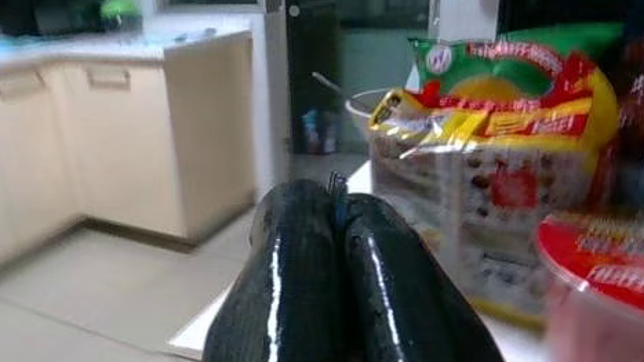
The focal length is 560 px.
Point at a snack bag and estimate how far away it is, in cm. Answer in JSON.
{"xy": [473, 169], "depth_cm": 34.6}
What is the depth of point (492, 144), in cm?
33.9
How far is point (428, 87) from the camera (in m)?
0.41
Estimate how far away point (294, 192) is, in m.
0.09
